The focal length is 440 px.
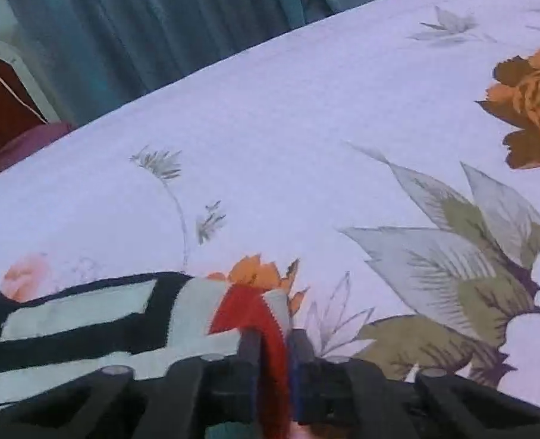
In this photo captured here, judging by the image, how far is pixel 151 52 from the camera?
4.230 ft

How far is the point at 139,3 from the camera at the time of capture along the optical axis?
119.8cm

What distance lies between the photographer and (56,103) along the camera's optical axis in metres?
1.400

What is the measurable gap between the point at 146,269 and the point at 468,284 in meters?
0.149

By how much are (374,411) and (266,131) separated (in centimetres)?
21.2

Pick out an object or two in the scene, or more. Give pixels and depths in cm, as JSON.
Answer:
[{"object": "floral bedsheet", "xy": [407, 119], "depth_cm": 22.1}, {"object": "sweater", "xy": [98, 334], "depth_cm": 18.4}]

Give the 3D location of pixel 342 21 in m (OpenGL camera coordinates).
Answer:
(0.061, 0.169, -0.348)

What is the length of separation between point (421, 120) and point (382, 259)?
92mm

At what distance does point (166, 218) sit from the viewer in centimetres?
24.0

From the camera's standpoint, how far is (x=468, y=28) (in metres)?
0.271

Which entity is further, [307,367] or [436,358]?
[436,358]

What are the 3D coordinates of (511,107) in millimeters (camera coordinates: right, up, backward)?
(122, 58, -196)

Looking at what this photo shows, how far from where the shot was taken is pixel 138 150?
0.315m

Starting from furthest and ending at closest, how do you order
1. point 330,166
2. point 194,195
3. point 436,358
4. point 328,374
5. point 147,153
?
point 147,153, point 194,195, point 330,166, point 436,358, point 328,374

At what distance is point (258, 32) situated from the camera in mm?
1265

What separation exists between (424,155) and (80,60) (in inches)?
54.35

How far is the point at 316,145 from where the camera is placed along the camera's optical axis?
23.5cm

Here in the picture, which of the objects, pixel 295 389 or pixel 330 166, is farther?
pixel 330 166
